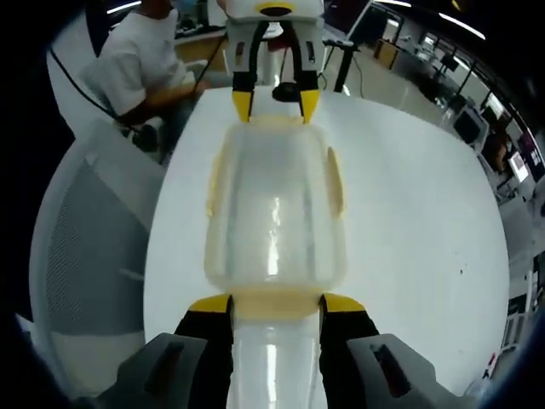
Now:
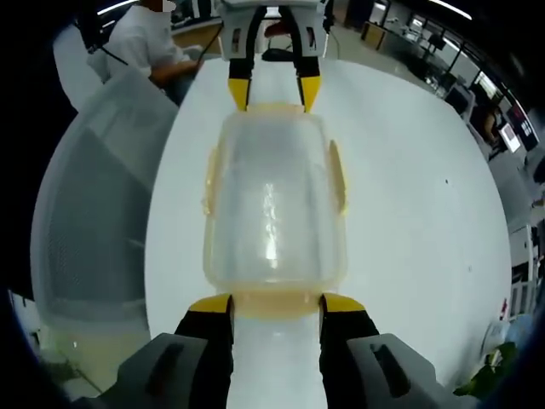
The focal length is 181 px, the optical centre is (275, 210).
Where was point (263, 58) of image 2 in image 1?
[273, 94]
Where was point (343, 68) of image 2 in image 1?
[369, 114]
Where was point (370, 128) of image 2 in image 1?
[397, 221]
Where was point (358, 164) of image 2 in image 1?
[375, 283]
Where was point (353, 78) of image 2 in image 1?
[381, 132]
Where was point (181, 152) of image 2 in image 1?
[168, 256]
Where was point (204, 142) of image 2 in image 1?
[194, 247]
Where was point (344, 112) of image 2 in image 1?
[370, 200]
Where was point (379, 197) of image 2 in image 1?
[387, 319]
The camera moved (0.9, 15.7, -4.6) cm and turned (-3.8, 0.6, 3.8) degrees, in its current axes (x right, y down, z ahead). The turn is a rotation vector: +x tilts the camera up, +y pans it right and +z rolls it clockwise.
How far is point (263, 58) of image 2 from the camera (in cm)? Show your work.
Same point in image 1: (273, 94)
Lens distortion: too large to triangulate
Depth: about 39.1 cm
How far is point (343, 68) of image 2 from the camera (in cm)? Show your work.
Same point in image 1: (369, 114)
Lens distortion: too large to triangulate
Depth: about 40.8 cm
